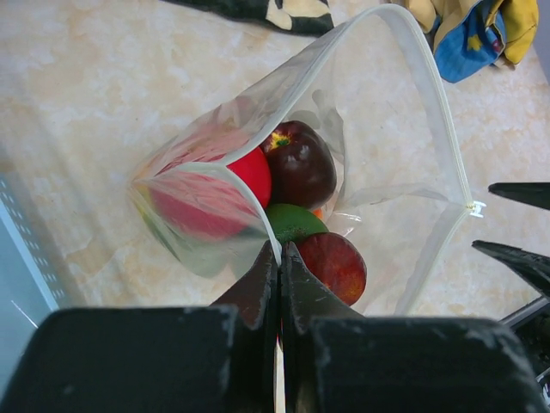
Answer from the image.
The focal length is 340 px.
Looking through the camera, the point at x=515, y=77 is about 58 centimetres away.
Measured in 3D, the distance from the point at x=485, y=236 to the point at x=506, y=107 is 23 centimetres.
The camera is separated from the point at x=152, y=107 by 35 centimetres.
Comparing the point at x=506, y=107 with the point at x=293, y=293, the object at greater depth is the point at x=506, y=107.
Depth comparison of the point at x=91, y=298 and the point at x=5, y=223: the farther is the point at x=91, y=298.
In camera coordinates, the point at x=485, y=236 has a depth of 48 centimetres.
Going straight from the point at x=293, y=293 to the point at x=5, y=223 covers 23 centimetres.
